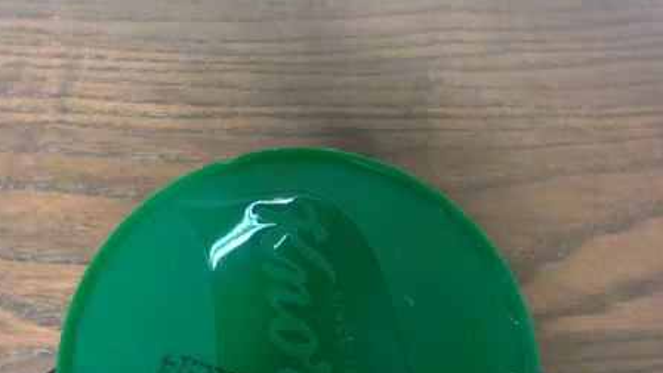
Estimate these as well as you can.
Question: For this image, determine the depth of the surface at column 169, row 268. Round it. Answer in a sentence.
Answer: I'd estimate 3 inches.

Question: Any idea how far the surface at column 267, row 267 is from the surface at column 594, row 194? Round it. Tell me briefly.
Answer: Straight line: 7 inches.

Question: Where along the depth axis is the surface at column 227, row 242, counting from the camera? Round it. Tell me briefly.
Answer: Maybe 3 inches.

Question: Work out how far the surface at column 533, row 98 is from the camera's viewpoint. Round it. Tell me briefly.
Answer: Roughly 8 inches from the viewpoint.

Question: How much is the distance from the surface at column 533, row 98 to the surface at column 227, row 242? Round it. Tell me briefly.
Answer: Just about 7 inches.

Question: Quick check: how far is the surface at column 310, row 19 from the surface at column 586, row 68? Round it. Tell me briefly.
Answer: Approximately 5 inches.

